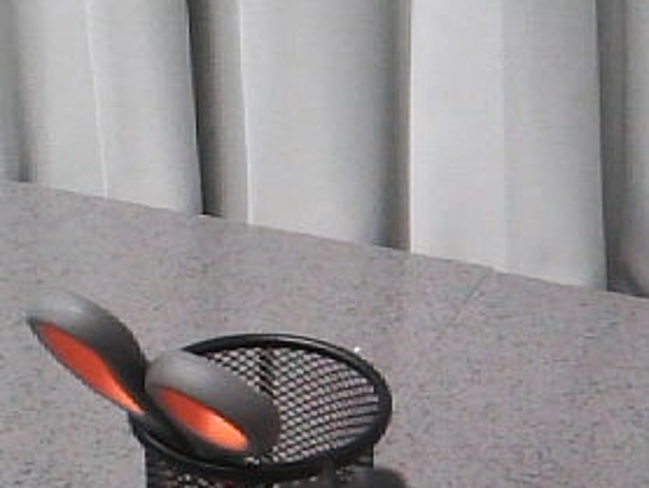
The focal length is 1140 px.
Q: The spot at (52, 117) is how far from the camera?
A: ~84.9 centimetres
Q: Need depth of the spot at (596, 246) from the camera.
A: ~71.3 centimetres
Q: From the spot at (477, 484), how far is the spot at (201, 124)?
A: ~38.6 centimetres
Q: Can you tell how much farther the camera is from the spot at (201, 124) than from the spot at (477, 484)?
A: ~29.8 centimetres
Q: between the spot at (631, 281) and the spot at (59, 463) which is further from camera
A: The spot at (631, 281)
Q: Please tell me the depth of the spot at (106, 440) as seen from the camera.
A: ~53.8 centimetres
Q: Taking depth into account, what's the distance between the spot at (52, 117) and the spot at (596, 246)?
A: ~40.6 centimetres
